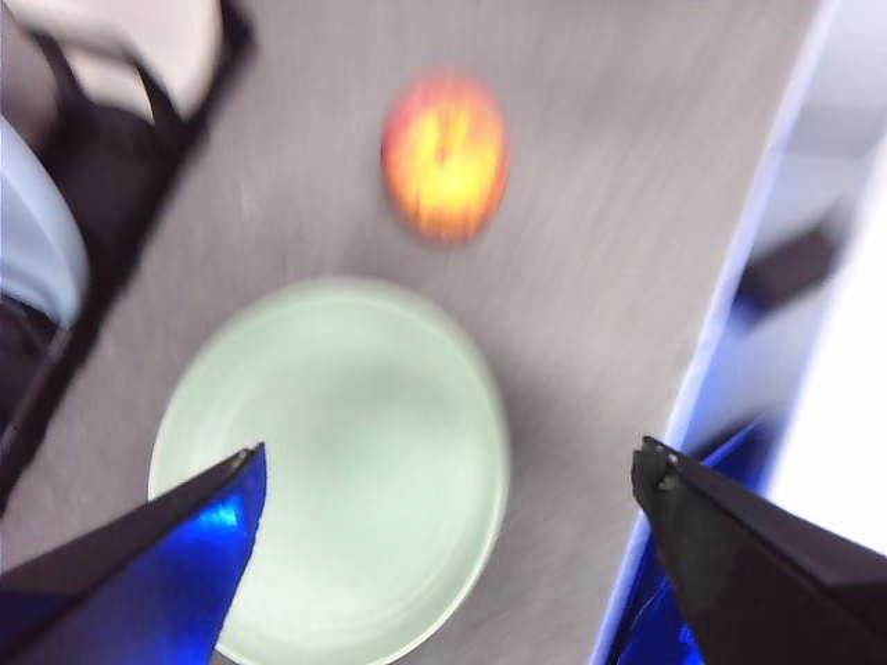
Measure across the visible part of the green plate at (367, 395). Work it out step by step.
Real size ≈ 19.8 cm
Edges: (151, 472), (507, 472)
Apparent size = 507 - 151 = 356 px
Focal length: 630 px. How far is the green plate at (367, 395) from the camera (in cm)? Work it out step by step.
Depth = focal length * real size / apparent size = 630 * 19.8 / 356 = 35.0 cm
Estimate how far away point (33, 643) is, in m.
0.068
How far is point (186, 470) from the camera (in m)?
0.357
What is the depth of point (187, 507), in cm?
10.0
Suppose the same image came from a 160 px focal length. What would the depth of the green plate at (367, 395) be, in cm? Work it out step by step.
Depth = focal length * real size / apparent size = 160 * 19.8 / 356 = 8.9 cm
